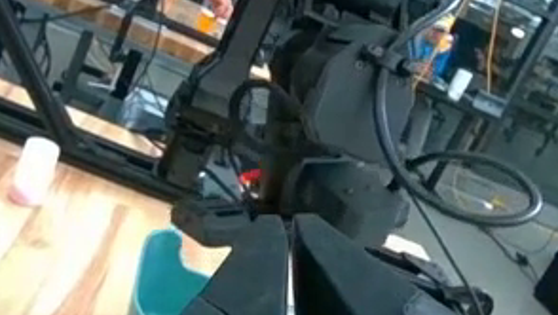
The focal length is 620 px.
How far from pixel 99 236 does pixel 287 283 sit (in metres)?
0.530

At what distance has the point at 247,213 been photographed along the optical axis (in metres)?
0.404

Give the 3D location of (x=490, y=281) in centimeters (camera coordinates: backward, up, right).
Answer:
(-338.0, -66.1, 112.2)

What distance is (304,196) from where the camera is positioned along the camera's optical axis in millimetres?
419

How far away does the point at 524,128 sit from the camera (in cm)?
473.6

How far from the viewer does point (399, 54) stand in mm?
358

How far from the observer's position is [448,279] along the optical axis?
32.06 inches

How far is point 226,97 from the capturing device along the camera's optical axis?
2.211 feet

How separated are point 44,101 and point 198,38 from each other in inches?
44.22

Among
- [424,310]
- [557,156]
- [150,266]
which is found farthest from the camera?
[557,156]

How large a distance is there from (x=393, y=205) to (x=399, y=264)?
42.6cm

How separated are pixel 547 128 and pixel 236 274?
507.4cm

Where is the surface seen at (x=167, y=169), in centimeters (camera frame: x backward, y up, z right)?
(-72.0, -1.4, -13.1)

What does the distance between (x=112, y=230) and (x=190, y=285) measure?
14.3 cm

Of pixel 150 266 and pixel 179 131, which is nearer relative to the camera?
pixel 150 266

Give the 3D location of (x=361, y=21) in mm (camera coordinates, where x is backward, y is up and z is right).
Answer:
(-416, 91, 55)

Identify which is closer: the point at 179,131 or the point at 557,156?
the point at 179,131

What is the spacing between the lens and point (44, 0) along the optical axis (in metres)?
1.646

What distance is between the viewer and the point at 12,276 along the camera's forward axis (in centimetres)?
47.1

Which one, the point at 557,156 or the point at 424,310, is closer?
the point at 424,310

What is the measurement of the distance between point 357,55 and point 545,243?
4.496 m

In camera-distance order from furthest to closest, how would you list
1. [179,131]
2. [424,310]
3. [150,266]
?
[179,131]
[150,266]
[424,310]

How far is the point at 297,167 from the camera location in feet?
1.377
